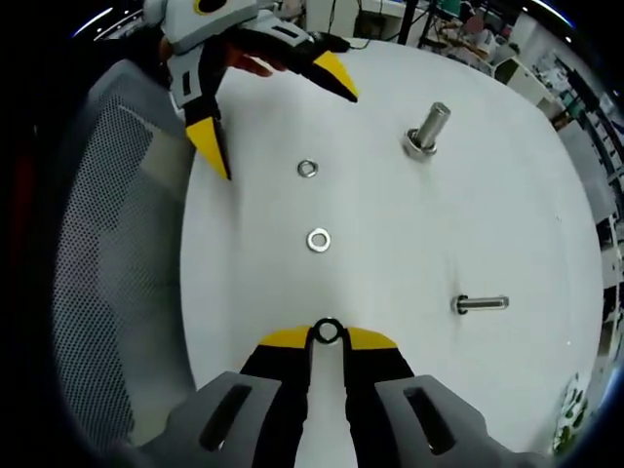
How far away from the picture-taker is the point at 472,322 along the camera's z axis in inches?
5.70

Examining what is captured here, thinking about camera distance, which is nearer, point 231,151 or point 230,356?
point 230,356

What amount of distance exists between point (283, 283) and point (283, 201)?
6.9 centimetres

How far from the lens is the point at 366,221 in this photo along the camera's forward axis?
17.0 centimetres

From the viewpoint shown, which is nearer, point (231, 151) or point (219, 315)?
point (219, 315)

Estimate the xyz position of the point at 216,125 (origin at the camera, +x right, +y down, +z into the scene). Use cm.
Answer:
(-7.3, -8.0, 11.8)

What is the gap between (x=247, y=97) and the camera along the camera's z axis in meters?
0.218

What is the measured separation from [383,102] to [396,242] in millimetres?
187

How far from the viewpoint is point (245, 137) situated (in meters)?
0.196

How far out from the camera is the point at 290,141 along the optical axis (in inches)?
7.61

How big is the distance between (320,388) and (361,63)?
43.6 centimetres

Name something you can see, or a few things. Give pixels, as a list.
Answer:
- washer [327,331]

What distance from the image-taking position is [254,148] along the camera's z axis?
0.191 metres

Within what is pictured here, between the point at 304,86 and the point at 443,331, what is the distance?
32.5 centimetres

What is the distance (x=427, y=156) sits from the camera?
7.03 inches

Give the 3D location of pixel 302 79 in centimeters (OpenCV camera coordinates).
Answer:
(-2.4, -22.7, 23.0)

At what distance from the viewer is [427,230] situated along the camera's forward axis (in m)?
0.169

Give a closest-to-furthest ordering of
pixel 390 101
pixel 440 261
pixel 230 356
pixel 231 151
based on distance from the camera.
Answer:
pixel 230 356 → pixel 440 261 → pixel 231 151 → pixel 390 101
